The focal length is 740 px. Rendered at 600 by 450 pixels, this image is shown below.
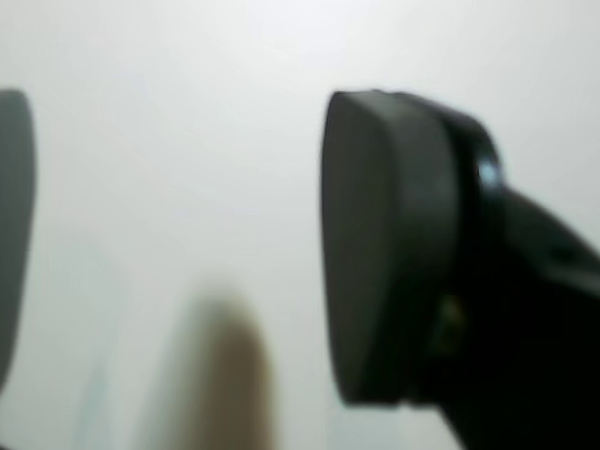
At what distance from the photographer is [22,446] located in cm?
14.1

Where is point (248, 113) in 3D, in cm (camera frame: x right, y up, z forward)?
(-1.2, 2.4, 15.8)

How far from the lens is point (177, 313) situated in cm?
15.0

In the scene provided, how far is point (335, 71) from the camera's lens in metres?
0.163

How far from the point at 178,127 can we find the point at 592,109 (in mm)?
91

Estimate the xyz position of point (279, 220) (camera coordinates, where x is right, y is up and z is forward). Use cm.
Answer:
(-0.5, 0.1, 15.6)

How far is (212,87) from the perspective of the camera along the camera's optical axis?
15.7 cm

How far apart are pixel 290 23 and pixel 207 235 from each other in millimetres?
51

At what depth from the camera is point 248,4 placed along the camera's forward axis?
161 mm

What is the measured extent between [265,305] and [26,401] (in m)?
0.052

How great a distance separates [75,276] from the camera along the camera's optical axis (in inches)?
5.80

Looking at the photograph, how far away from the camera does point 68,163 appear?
0.150 metres

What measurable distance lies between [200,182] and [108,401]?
1.90 inches

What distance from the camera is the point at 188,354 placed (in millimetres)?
149

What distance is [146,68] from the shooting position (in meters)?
0.155

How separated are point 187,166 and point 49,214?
0.030 metres

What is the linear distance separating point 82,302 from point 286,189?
0.048m

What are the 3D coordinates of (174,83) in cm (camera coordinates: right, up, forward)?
(-2.7, 3.1, 15.6)
